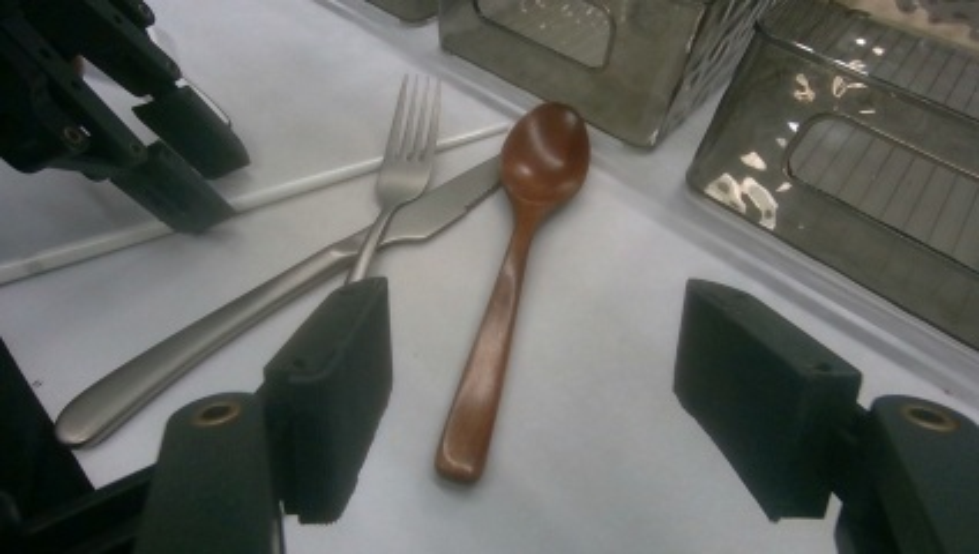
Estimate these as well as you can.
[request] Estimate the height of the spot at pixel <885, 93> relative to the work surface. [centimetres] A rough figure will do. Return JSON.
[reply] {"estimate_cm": 8}
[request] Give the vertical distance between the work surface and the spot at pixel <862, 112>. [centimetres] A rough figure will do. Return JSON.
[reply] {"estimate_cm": 7}
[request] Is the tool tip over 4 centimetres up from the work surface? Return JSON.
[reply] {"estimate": true}
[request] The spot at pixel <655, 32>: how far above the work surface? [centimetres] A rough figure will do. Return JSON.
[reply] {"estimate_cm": 6}
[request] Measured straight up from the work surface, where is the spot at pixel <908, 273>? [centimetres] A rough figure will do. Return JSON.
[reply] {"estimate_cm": 2}
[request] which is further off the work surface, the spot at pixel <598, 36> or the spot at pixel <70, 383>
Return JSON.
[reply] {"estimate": "spot at pixel <598, 36>"}
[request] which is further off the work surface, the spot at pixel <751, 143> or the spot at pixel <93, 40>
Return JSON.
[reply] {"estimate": "spot at pixel <93, 40>"}
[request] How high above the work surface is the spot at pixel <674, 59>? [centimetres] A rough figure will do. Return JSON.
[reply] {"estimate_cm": 5}
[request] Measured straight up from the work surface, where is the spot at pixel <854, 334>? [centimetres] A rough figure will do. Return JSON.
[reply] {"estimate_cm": 0}
